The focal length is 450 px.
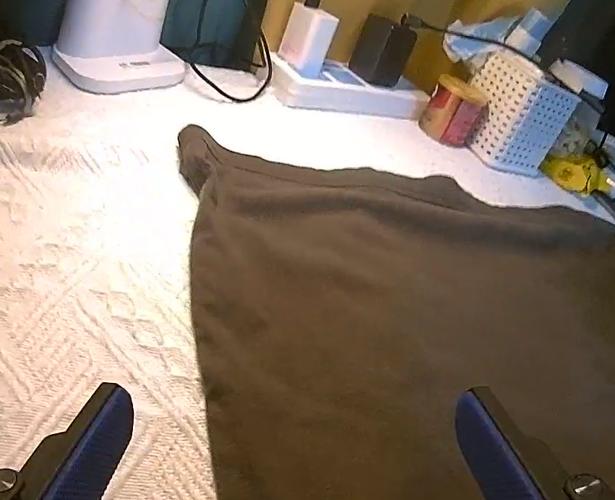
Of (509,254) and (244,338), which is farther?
(509,254)

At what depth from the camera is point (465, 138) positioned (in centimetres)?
45.0

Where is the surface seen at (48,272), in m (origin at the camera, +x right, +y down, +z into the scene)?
(-0.113, 0.009, 0.170)

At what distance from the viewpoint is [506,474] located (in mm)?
77

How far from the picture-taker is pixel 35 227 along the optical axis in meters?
0.183

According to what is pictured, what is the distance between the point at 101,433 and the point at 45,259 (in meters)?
0.115

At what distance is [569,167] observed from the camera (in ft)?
1.562

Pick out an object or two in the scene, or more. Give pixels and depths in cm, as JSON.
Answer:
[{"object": "white textured cover", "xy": [38, 299], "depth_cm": 15.9}, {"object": "power strip", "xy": [342, 82], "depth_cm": 39.5}, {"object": "brown garment", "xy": [428, 342], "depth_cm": 20.7}]

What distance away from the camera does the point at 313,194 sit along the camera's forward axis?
254mm

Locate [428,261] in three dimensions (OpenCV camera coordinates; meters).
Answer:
(0.071, 0.006, 0.253)

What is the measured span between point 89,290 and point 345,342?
11.4 centimetres

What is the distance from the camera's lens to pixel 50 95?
26.9 centimetres

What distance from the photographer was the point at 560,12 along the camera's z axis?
40.2cm

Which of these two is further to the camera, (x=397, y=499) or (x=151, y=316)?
(x=151, y=316)

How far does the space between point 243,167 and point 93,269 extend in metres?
0.124

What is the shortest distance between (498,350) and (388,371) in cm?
7.8

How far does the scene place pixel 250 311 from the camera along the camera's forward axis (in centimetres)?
19.0

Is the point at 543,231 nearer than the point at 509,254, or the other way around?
the point at 509,254
